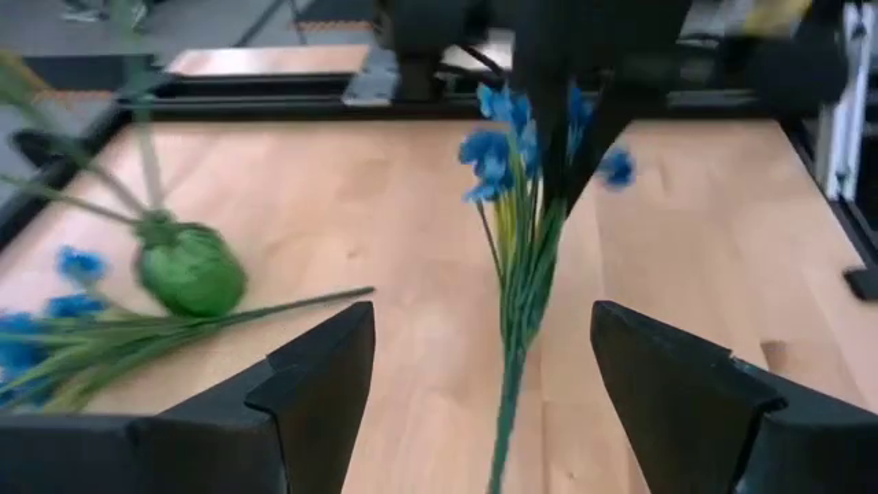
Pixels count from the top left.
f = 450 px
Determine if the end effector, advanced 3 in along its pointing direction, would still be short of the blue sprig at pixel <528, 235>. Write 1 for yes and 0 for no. 1
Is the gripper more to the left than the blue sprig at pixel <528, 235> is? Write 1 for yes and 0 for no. 1
